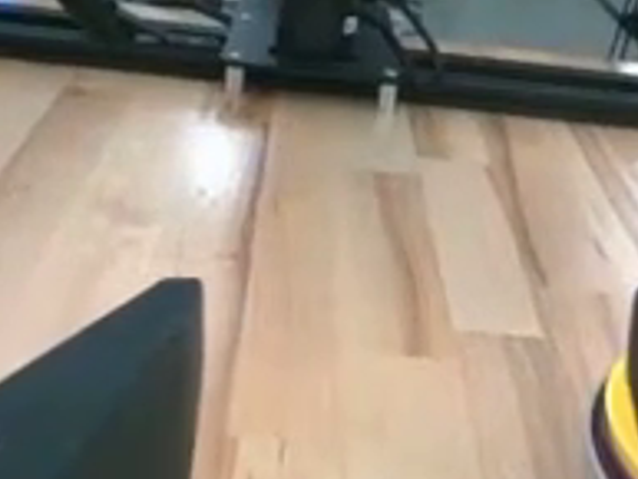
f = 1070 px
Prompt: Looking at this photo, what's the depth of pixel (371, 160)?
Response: Approximately 64.8 cm.

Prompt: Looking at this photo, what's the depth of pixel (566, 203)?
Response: Approximately 62.7 cm.

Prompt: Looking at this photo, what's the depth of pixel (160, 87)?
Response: Approximately 71.5 cm.

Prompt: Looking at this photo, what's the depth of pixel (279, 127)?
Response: Approximately 68.0 cm.

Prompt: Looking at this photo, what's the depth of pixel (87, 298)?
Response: Approximately 47.2 cm.

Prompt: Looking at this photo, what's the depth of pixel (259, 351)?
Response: Approximately 45.1 cm.

